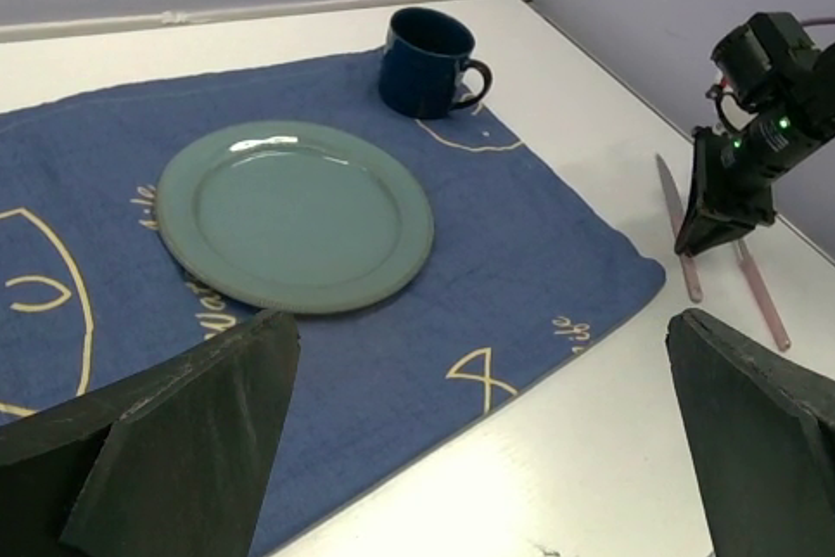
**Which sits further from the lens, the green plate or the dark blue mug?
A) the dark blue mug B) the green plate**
A)

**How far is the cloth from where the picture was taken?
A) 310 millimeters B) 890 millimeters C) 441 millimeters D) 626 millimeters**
C)

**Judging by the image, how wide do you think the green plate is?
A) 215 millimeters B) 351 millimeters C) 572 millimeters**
A)

